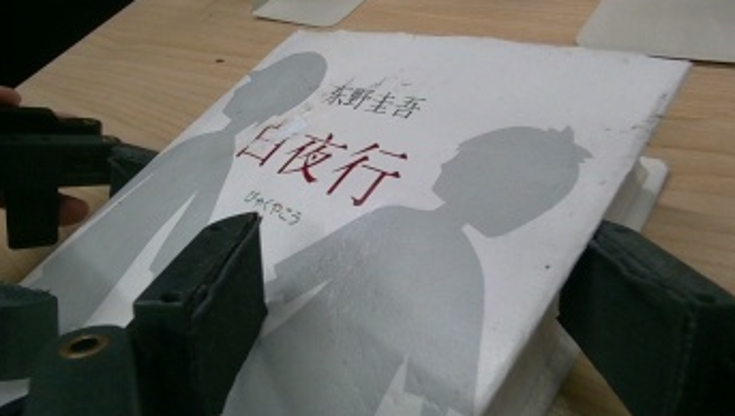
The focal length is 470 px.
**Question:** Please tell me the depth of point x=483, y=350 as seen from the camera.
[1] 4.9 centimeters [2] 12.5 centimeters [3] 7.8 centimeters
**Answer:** 3

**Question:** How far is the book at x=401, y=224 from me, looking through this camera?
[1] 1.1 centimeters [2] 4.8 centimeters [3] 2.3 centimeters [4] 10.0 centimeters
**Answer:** 4

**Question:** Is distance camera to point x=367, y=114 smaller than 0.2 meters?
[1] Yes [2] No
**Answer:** 1

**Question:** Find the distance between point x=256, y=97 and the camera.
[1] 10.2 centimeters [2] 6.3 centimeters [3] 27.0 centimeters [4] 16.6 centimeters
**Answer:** 4

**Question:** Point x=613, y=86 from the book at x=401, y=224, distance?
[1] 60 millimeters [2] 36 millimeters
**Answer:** 1

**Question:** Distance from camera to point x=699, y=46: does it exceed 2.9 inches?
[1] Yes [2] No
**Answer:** 1

